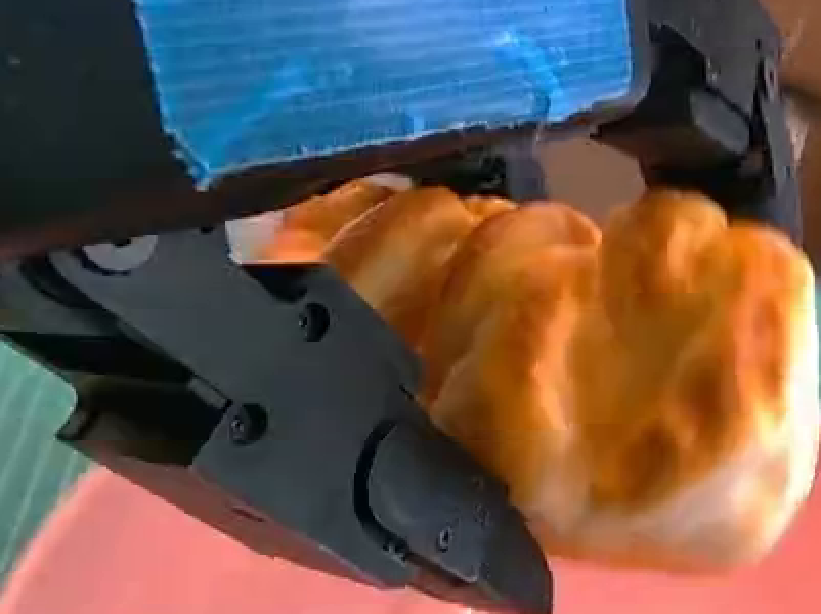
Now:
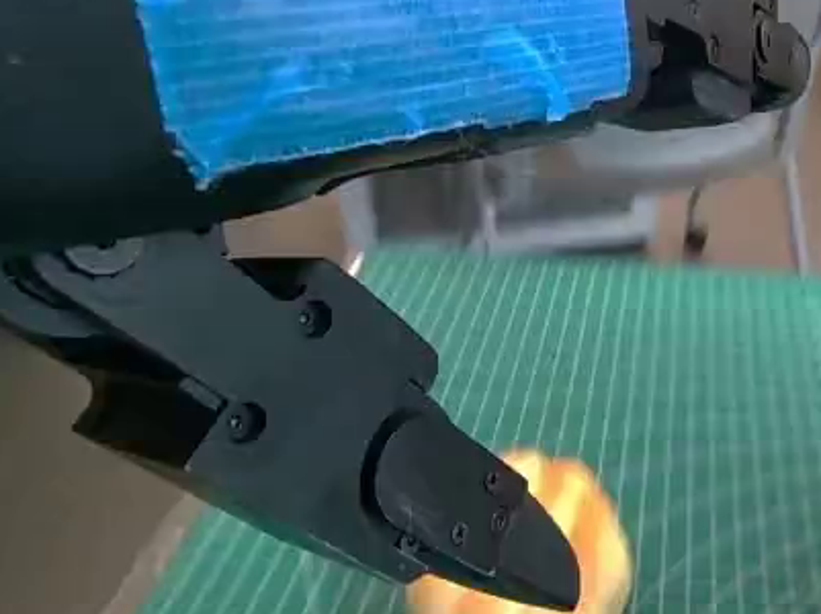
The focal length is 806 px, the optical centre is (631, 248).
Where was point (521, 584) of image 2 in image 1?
on the gripper
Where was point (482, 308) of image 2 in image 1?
out of view
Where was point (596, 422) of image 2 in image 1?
out of view
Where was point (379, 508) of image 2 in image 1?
on the gripper
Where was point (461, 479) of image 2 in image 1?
on the gripper
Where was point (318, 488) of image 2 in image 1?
on the gripper
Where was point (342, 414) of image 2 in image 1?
on the gripper
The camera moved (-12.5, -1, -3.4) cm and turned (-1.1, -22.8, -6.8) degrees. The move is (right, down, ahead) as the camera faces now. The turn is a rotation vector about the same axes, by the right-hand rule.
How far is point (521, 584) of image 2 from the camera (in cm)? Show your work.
Match in image 1: it moves with the camera, so can't triangulate
Depth ~ 10.9 cm
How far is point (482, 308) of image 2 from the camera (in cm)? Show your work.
Match in image 1: out of view, so can't triangulate
Depth ~ 43.4 cm
